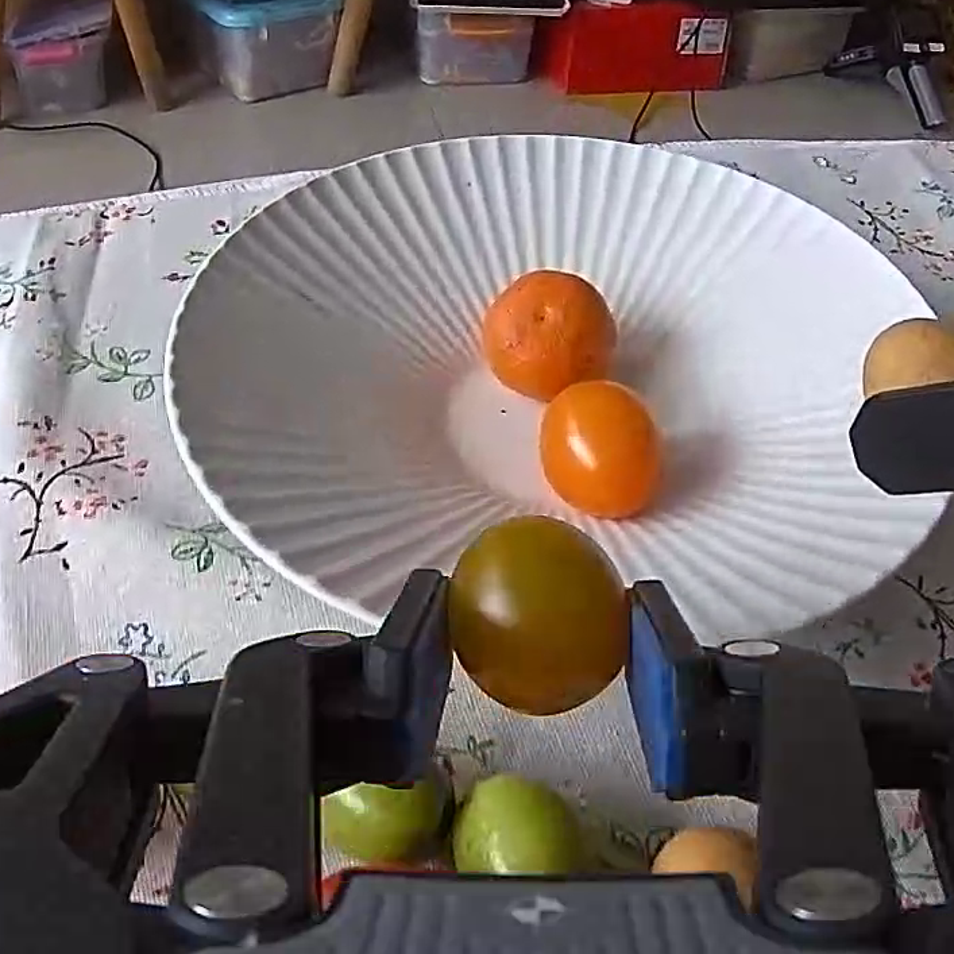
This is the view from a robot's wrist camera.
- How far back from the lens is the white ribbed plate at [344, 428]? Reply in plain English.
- 10.2 in, roughly.
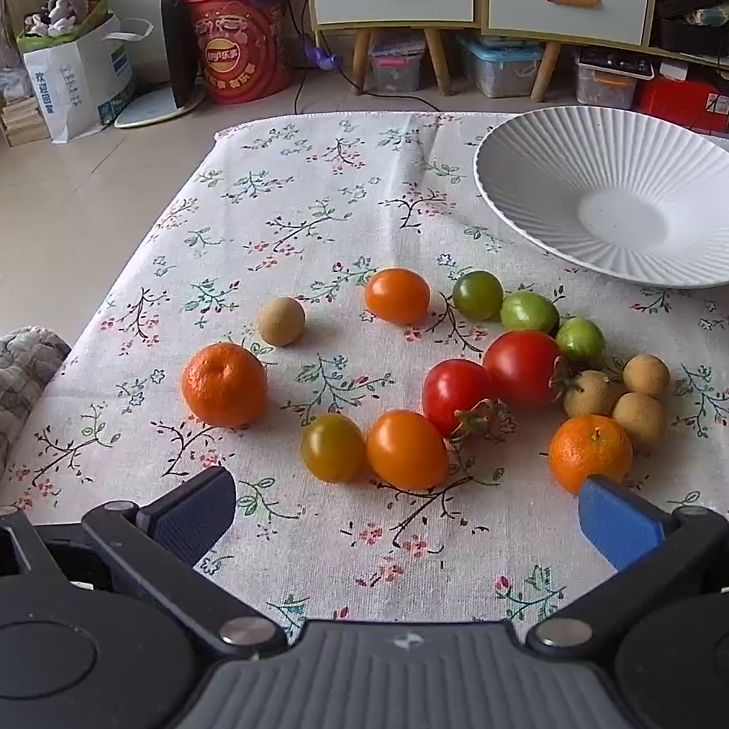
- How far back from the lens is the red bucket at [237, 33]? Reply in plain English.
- 44.1 in, roughly.
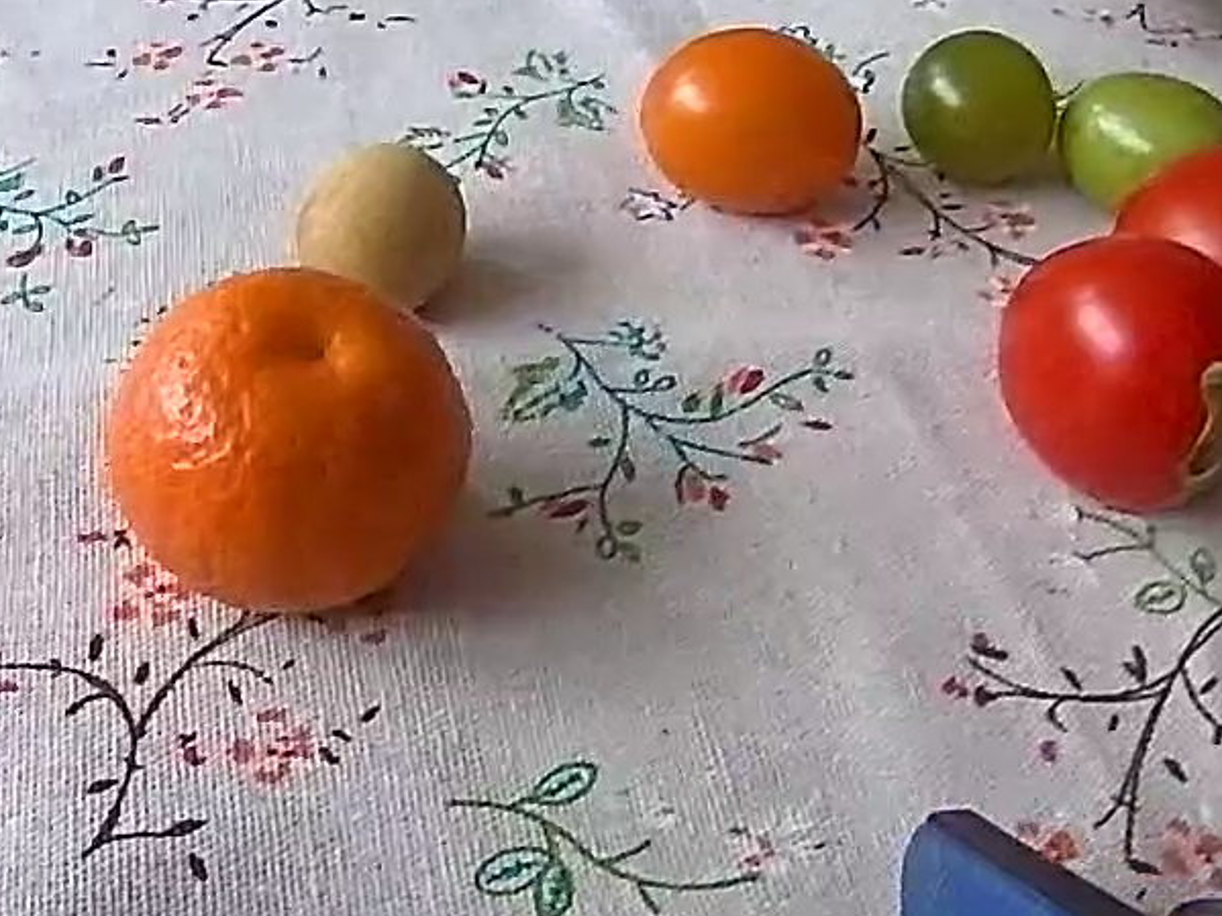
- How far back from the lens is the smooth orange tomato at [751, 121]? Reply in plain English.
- 9.1 in, roughly.
